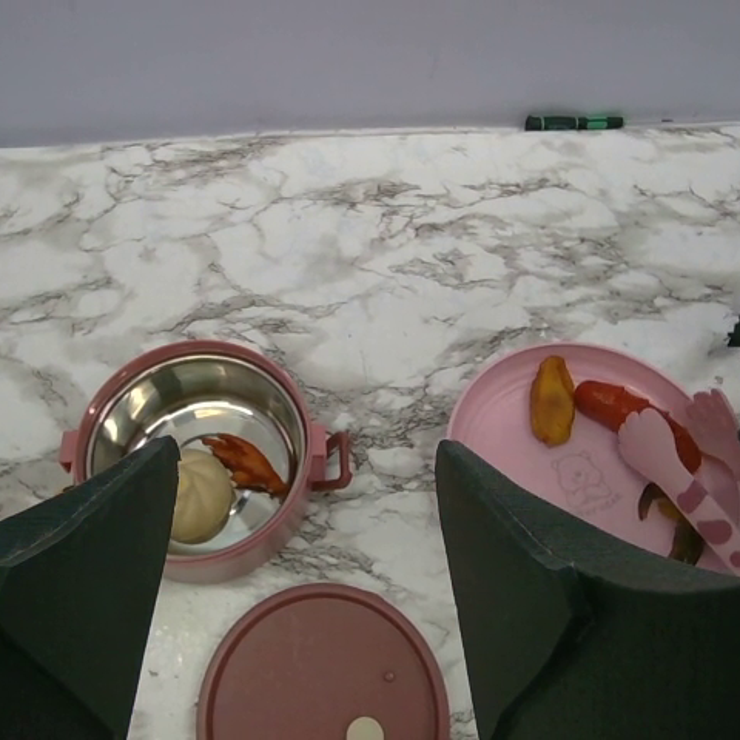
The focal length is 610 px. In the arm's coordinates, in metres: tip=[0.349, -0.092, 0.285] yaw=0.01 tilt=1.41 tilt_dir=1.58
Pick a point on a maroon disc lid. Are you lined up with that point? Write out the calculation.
Maroon disc lid: at (322, 662)
Where the gripper would land if lowered vertically: (313, 622)
Gap right in the picture: about 0.006 m
Gap up in the picture: about -0.023 m
Picture right, in the arm's axes = (cos(yaw), sin(yaw)) = (cos(0.01), sin(0.01)) = (1.000, 0.010)
Picture up, in the arm's axes = (-sin(yaw), cos(yaw)) = (-0.010, 1.000)
Move = gap right * picture right + gap up * picture up = 0.006 * (1.000, 0.010) + (-0.023) * (-0.010, 1.000) = (0.006, -0.023) m
Target = tip + move = (0.349, -0.092) + (0.006, -0.023) = (0.355, -0.115) m
Length of the move = sqrt(0.006^2 + (-0.023)^2) = 0.024 m
Lined up (within 0.02 m)? 0.024 >= 0.02, so no
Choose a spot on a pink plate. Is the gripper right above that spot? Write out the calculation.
Pink plate: at (580, 477)
Where the gripper would land if lowered vertically: (313, 622)
Gap right in the picture: about 0.188 m
Gap up in the picture: about 0.097 m
Picture right, in the arm's axes = (cos(yaw), sin(yaw)) = (cos(0.01), sin(0.01)) = (1.000, 0.010)
Picture up, in the arm's axes = (-sin(yaw), cos(yaw)) = (-0.010, 1.000)
Move = gap right * picture right + gap up * picture up = 0.188 * (1.000, 0.010) + 0.097 * (-0.010, 1.000) = (0.187, 0.099) m
Target = tip + move = (0.349, -0.092) + (0.187, 0.099) = (0.536, 0.007) m
Length of the move = sqrt(0.187^2 + 0.099^2) = 0.212 m
Lined up (within 0.02 m)? 0.212 >= 0.02, so no
